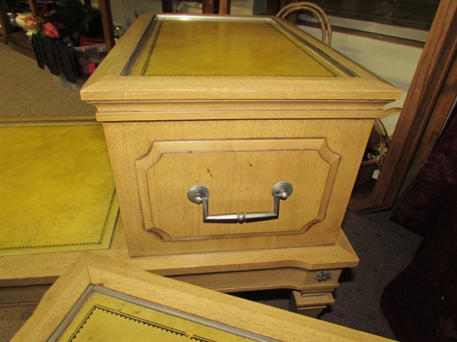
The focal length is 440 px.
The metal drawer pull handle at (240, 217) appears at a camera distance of 51.2 cm.
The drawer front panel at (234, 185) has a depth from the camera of 51.7 cm.
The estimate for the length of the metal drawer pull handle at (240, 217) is 11.8 cm.
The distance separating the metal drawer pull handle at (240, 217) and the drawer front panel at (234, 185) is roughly 3.8 cm.
